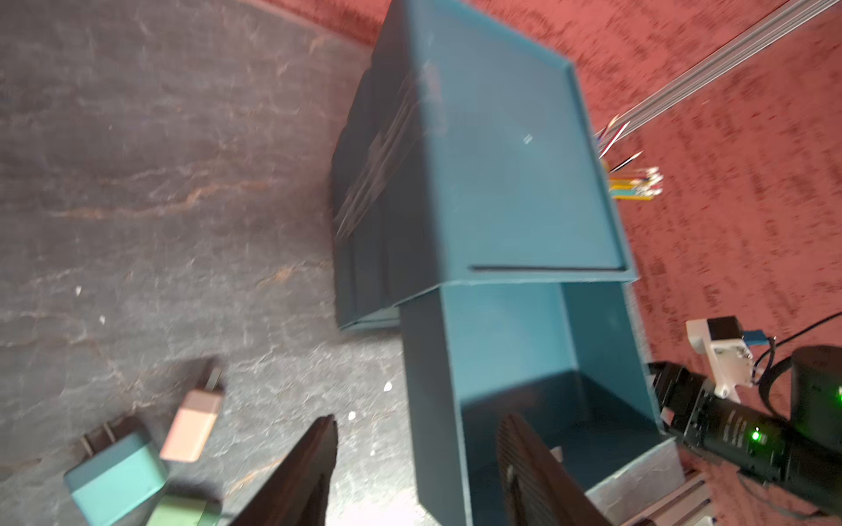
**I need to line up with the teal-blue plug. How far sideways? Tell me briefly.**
Around 21.3cm to the left.

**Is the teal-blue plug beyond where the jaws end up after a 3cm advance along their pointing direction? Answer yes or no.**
Yes.

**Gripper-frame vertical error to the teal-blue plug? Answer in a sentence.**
Nudge it 13.7cm down.

